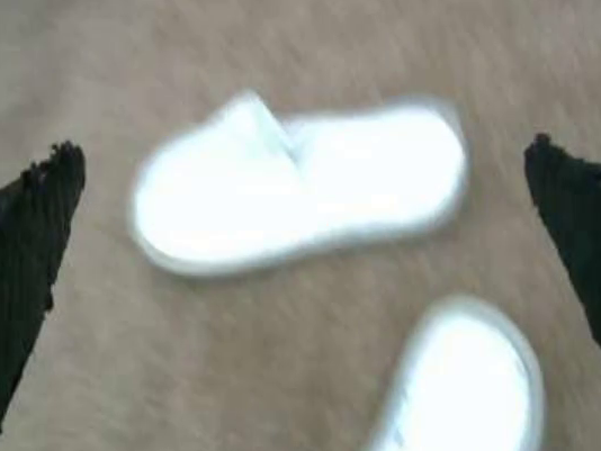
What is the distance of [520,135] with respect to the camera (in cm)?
43.5

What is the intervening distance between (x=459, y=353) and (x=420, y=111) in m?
0.16

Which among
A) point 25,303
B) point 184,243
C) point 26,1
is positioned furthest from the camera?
point 26,1

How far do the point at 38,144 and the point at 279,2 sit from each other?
274mm

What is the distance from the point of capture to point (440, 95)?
463 millimetres

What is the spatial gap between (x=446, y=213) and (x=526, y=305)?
0.07 m

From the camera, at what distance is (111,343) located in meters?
0.45

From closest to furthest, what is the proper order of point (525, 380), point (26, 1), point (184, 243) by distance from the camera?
1. point (525, 380)
2. point (184, 243)
3. point (26, 1)

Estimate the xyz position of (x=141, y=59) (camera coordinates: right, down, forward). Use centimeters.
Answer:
(-17.0, -13.3, 56.4)

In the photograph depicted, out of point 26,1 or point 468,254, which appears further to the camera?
point 26,1

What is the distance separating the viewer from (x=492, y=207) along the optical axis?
41.8cm

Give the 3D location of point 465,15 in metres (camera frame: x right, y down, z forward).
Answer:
(0.146, -0.142, 0.489)

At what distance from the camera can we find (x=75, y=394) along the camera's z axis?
0.44 m

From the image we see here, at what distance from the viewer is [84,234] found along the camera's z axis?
0.50m

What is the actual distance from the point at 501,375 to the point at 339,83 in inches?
9.50

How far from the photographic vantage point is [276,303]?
0.43m

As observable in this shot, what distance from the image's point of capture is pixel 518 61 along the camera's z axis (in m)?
0.46

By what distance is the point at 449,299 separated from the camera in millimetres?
400

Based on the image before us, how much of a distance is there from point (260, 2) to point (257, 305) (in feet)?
0.83

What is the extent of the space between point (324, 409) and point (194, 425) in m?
0.10

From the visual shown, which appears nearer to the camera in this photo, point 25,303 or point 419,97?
point 25,303

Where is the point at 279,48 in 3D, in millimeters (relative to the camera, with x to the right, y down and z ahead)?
(-21, -130, 525)

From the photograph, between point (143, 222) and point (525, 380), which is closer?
point (525, 380)
